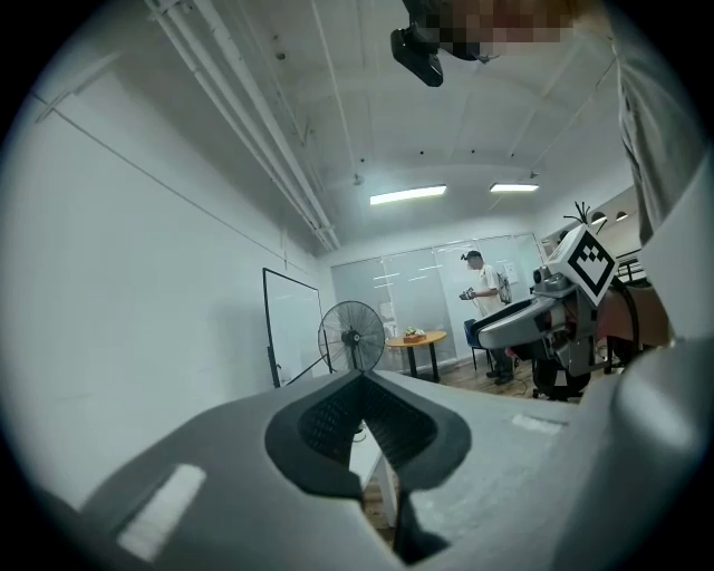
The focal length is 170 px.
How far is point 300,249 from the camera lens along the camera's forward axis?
104.88 inches

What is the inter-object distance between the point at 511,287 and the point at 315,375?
3989 millimetres

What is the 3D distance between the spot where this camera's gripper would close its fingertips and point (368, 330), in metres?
1.716

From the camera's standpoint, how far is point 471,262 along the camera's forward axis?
1.984 meters

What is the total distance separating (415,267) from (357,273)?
1109 millimetres

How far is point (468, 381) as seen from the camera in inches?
74.05

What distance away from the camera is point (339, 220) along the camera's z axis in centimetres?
338.5

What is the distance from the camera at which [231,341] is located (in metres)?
0.994

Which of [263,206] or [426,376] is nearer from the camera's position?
[263,206]

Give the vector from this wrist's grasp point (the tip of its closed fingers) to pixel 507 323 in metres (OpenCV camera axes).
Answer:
(0.157, -0.013, 0.038)

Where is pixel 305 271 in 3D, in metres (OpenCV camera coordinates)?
(-0.858, -0.256, 2.663)

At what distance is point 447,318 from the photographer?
286.2 cm

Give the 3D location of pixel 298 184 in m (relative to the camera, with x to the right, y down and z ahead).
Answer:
(-0.667, -1.157, 1.664)

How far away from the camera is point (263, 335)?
4.503ft

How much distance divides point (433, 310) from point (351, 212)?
2.554 meters

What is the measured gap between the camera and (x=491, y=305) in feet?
5.634

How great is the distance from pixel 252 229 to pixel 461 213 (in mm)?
3763

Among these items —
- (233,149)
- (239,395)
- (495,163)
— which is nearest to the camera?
(239,395)

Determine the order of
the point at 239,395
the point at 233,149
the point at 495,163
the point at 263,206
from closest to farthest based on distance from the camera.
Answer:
the point at 239,395, the point at 233,149, the point at 263,206, the point at 495,163

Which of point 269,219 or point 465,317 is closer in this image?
point 269,219

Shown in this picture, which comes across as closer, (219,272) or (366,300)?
(219,272)

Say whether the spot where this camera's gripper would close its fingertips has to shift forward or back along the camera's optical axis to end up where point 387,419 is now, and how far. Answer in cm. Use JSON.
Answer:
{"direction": "back", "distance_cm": 3.2}

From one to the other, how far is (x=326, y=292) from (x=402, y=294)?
1.433 meters

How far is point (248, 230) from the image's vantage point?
4.629ft

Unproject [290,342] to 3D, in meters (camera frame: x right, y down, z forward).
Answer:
(-0.545, 0.453, 1.277)

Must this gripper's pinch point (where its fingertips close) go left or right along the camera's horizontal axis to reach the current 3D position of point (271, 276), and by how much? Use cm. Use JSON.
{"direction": "left", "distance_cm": 66.9}

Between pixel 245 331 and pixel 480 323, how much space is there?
145.9 cm
